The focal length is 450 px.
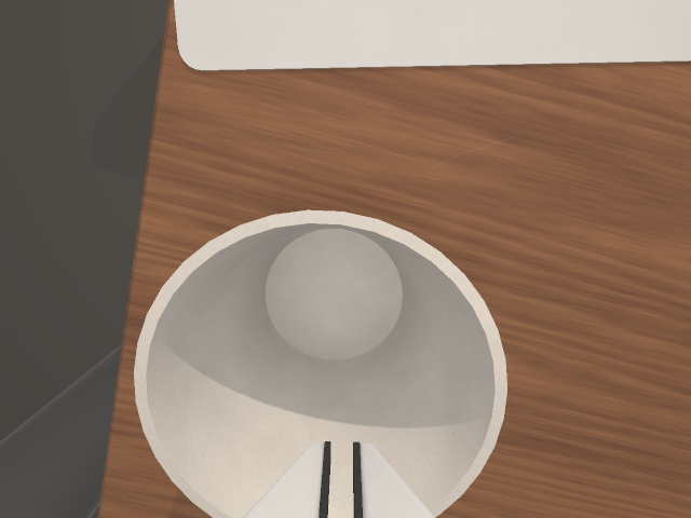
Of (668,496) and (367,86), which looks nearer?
(367,86)

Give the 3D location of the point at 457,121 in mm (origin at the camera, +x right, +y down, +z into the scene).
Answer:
(44, -55, 178)

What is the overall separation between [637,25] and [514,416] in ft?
0.548

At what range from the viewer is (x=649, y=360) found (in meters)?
0.199

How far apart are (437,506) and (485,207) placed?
115mm

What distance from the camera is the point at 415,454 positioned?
0.441ft

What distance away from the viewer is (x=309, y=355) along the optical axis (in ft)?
0.644

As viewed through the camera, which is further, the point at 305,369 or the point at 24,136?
the point at 24,136

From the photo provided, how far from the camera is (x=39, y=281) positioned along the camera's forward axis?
103.3cm

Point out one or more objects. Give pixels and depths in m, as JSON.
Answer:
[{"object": "cup", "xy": [319, 362], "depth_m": 0.194}]

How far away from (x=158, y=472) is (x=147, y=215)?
0.124 meters

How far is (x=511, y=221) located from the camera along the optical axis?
18.6 cm

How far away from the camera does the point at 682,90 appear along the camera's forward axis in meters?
0.174

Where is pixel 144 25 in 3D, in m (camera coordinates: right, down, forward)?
(-0.408, -0.474, 0.910)

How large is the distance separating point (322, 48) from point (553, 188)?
10.8 centimetres

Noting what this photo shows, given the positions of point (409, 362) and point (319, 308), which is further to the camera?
point (319, 308)

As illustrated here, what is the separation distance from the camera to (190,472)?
11.9 cm

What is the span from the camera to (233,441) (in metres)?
0.137
